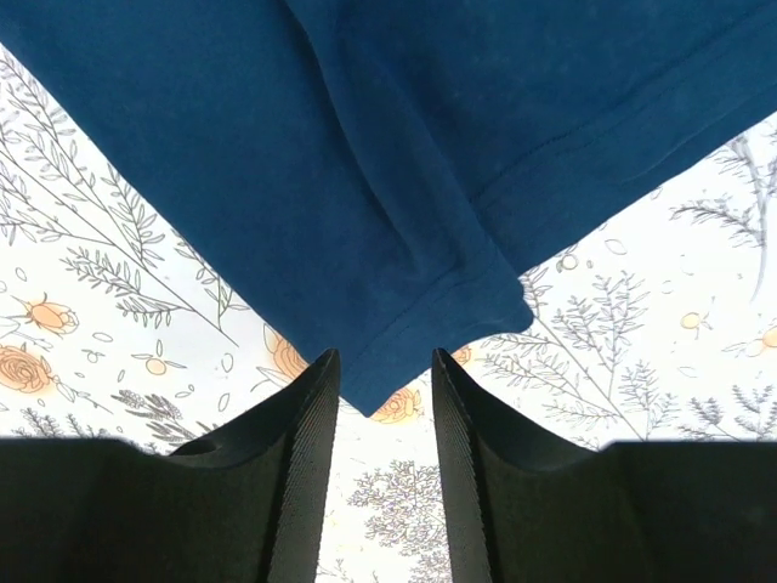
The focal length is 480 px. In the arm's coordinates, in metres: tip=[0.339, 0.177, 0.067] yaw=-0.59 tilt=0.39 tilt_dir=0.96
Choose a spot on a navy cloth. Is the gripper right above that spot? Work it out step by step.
Navy cloth: at (370, 163)
Spot straight below the gripper: (384, 283)
Gap right in the picture ≈ -0.005 m
Gap up in the picture ≈ 0.049 m
Picture right, in the arm's axes = (cos(yaw), sin(yaw)) = (cos(-0.59), sin(-0.59)) = (0.831, -0.556)
Picture up, in the arm's axes = (-sin(yaw), cos(yaw)) = (0.556, 0.831)
Move = gap right * picture right + gap up * picture up = -0.005 * (0.831, -0.556) + 0.049 * (0.556, 0.831) = (0.023, 0.043) m
New position = tip + move = (0.339, 0.177) + (0.023, 0.043) = (0.362, 0.220) m
Length of the move = sqrt(0.023^2 + 0.043^2) = 0.049 m
Lined up (within 0.02 m)? 0.049 >= 0.02, so no
